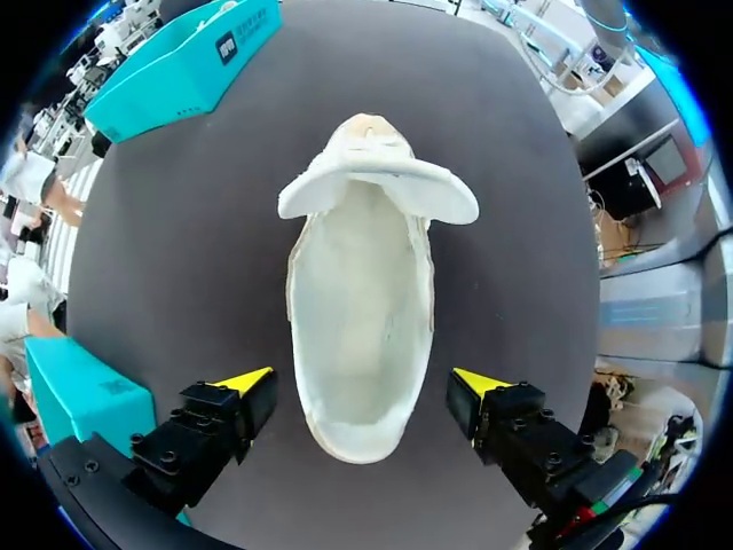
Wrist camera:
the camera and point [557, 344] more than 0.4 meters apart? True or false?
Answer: False.
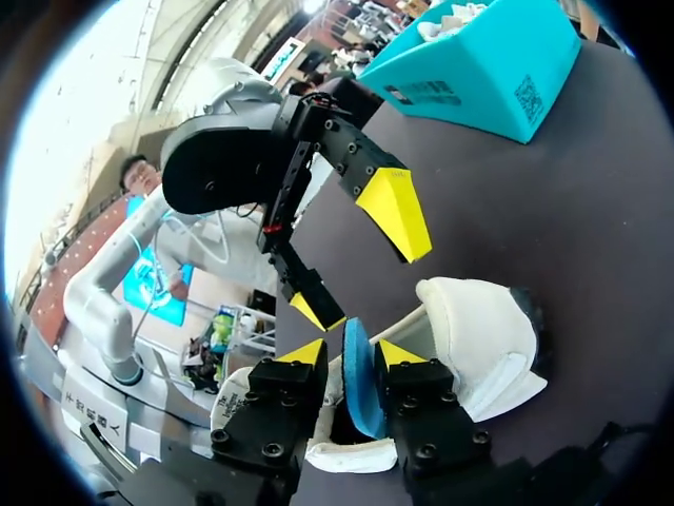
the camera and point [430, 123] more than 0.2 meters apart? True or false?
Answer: True.
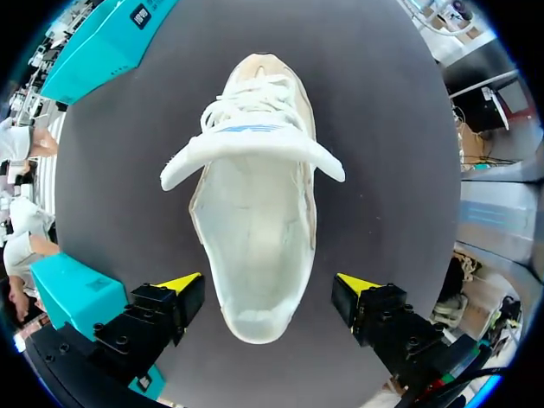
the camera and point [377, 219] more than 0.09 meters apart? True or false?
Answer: True.
